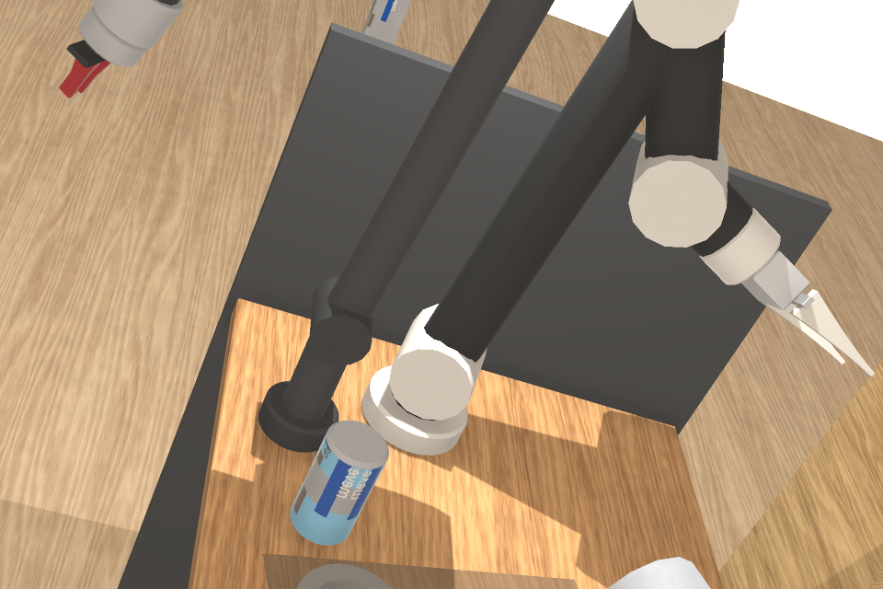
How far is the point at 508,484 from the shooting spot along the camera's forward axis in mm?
1445

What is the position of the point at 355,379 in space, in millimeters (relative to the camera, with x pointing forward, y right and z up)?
(1488, -104, -103)

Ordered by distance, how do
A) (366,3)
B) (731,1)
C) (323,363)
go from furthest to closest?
(366,3), (323,363), (731,1)

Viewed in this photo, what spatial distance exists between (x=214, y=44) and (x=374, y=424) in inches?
111.03

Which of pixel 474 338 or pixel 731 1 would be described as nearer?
pixel 731 1

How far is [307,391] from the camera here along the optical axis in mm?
1317

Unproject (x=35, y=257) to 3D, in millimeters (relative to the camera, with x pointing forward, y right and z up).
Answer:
(2791, -925, 85)

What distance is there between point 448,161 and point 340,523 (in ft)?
1.242

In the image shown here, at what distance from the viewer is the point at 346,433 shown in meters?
1.213

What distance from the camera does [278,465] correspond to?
51.94 inches

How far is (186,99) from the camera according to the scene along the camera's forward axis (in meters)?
3.629

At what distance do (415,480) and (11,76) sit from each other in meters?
2.414

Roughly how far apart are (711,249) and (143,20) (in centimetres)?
59.6

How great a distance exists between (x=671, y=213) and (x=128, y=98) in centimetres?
259.4

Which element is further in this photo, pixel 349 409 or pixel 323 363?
pixel 349 409

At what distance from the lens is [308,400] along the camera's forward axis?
1323 millimetres

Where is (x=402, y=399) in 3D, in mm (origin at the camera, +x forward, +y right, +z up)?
(1393, -44, -120)

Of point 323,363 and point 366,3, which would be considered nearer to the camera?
point 323,363

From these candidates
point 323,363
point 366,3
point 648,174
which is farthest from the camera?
point 366,3

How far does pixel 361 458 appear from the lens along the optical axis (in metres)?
1.192

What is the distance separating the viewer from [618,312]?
1564mm

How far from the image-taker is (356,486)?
120.2cm

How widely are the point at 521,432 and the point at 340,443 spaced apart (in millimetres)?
392
